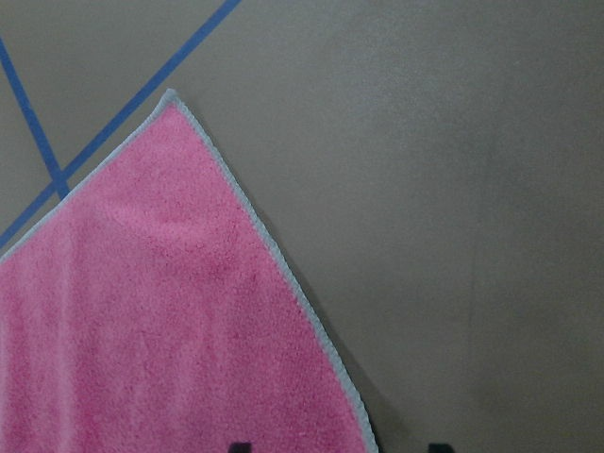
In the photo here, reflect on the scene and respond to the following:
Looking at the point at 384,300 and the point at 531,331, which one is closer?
the point at 531,331

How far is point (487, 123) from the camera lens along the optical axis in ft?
0.639

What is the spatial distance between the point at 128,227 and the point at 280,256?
10.6 cm

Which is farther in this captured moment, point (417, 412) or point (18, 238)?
point (18, 238)

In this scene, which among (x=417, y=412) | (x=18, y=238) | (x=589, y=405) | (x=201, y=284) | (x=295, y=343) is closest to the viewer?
(x=589, y=405)

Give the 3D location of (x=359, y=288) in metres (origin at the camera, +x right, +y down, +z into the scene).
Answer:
(0.026, 0.029, 0.201)

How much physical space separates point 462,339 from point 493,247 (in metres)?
0.040

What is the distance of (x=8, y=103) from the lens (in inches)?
14.17

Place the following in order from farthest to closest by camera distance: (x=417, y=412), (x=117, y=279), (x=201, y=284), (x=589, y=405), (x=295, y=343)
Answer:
1. (x=117, y=279)
2. (x=201, y=284)
3. (x=295, y=343)
4. (x=417, y=412)
5. (x=589, y=405)

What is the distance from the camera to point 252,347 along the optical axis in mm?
211

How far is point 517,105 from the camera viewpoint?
0.627ft

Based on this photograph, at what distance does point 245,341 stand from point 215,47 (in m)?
0.183

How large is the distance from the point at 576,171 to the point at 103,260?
0.254m

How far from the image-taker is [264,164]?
0.238m

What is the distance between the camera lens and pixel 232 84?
0.861ft

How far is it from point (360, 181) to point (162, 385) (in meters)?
0.146

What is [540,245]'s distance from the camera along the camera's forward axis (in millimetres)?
174

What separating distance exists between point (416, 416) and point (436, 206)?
9.0cm

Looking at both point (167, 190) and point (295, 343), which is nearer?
point (295, 343)

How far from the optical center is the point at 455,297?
18.3 cm

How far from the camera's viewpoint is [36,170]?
1.059 feet

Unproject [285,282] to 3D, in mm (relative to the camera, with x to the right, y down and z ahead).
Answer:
(-8, 28, 214)

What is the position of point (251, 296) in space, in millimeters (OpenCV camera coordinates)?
(-25, 36, 218)
